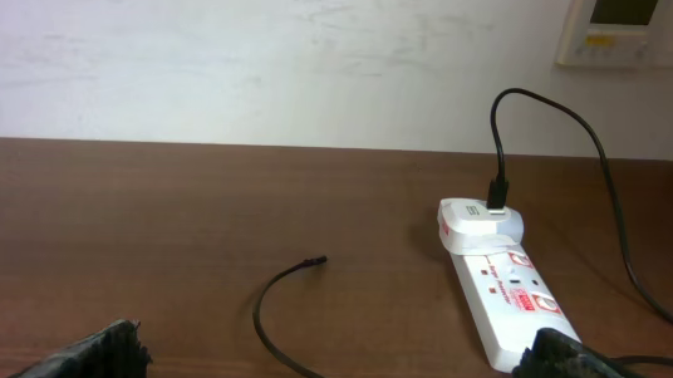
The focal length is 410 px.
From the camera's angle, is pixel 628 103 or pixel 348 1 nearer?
pixel 348 1

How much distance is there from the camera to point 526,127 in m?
0.61

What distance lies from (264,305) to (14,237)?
0.27 metres

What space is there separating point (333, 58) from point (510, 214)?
32.6cm

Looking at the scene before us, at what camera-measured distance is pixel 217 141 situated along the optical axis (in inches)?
24.36

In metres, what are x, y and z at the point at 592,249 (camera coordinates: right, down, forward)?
(0.269, 0.063, 0.423)

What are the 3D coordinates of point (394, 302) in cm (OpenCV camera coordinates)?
(5.0, 9.6, 34.5)

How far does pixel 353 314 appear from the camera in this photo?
0.33 metres

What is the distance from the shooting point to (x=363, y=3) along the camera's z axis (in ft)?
1.74

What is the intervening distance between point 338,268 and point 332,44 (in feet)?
1.06

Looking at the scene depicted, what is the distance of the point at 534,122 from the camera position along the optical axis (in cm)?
61.1

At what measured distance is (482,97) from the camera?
0.59 metres

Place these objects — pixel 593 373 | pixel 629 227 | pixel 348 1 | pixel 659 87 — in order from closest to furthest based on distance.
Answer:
pixel 593 373, pixel 629 227, pixel 348 1, pixel 659 87

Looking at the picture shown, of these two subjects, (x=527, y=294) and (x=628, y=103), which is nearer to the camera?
(x=527, y=294)

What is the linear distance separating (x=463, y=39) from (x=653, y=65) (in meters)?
0.27

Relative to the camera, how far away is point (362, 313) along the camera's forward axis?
0.33m

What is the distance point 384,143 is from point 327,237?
9.85 inches

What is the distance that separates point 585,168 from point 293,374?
53.6cm

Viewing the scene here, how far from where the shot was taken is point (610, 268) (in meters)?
0.40

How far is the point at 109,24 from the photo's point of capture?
21.20 inches

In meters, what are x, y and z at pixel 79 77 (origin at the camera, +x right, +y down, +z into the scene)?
(-0.359, -0.156, 0.570)

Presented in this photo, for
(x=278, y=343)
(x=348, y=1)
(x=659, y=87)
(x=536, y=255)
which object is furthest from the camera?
(x=659, y=87)

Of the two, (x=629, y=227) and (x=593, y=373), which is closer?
(x=593, y=373)
